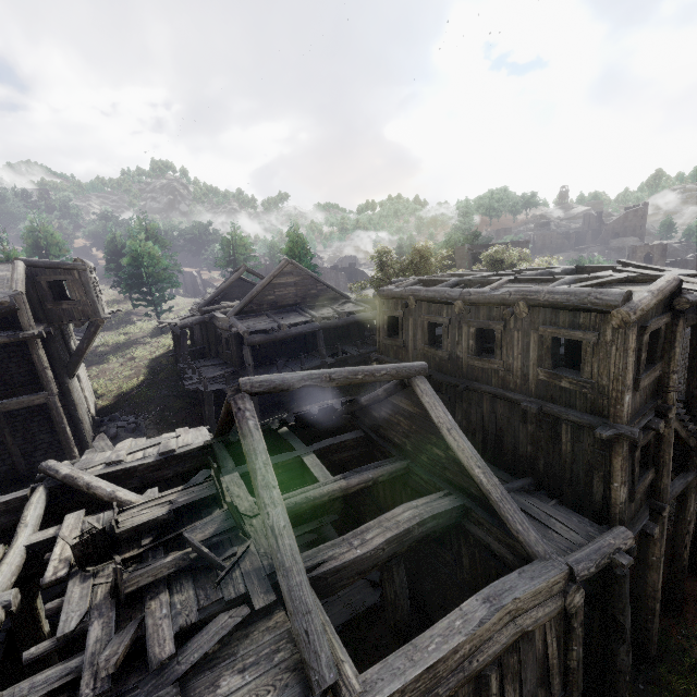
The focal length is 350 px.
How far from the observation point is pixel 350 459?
11.6 m

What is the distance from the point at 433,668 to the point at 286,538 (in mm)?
2780

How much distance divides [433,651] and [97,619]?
5440 mm

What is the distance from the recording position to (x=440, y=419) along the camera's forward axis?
8812mm

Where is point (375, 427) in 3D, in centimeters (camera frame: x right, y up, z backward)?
(90, -266, -1175)

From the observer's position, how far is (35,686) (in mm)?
4918

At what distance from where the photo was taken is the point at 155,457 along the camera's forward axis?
36.8 ft

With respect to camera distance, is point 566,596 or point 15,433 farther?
point 15,433

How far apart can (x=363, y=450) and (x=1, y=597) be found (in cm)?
881

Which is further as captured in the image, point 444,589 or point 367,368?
point 444,589

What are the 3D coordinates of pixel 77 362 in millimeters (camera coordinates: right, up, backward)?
(-13566, -682, -17469)

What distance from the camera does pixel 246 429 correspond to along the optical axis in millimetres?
7148

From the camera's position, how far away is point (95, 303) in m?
17.4

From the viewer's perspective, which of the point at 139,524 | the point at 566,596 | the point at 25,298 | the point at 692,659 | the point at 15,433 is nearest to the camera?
the point at 566,596

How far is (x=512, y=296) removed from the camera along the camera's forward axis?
30.9 feet

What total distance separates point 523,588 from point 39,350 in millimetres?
18918

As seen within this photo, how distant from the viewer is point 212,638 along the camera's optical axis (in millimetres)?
5387

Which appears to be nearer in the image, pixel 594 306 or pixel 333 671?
pixel 333 671

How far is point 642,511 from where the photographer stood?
8953 millimetres

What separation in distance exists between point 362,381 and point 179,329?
61.3 ft

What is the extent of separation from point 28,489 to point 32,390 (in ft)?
30.5

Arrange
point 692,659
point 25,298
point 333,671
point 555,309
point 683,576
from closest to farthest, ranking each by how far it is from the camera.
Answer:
point 333,671 → point 555,309 → point 692,659 → point 683,576 → point 25,298

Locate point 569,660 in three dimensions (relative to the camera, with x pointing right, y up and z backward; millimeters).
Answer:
(4353, -6159, -6879)
